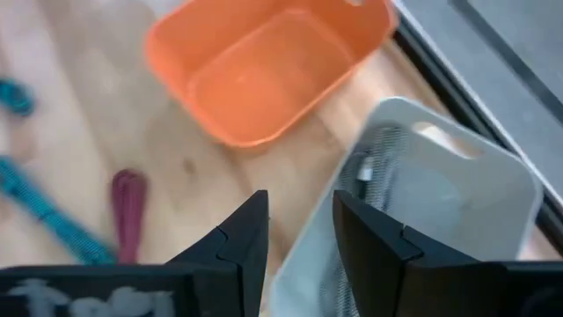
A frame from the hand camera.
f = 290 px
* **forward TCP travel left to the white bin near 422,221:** 5.5 in
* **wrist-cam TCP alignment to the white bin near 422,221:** 5.0 in right, 3.9 in down
